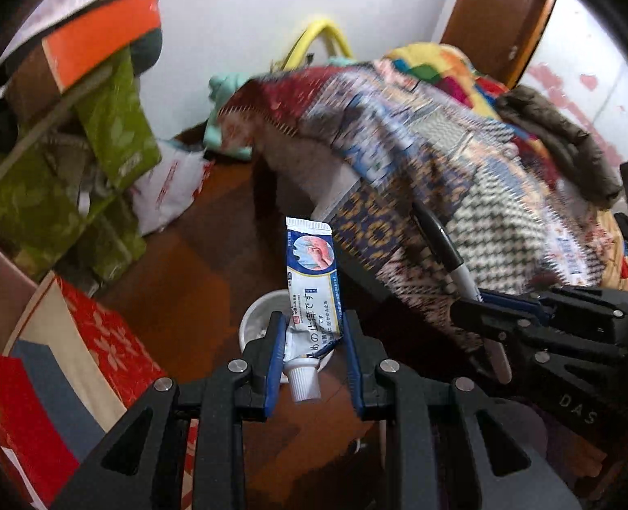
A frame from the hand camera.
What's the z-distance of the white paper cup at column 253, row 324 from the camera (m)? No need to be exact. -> 0.50 m.
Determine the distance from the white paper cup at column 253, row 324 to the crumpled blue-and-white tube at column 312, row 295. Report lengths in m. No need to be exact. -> 0.41 m.
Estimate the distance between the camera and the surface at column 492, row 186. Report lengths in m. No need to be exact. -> 0.35 m.
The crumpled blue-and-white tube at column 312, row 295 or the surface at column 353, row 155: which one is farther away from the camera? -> The surface at column 353, row 155.
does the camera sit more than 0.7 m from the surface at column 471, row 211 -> No.
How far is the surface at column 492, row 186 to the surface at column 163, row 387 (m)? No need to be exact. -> 0.50 m.
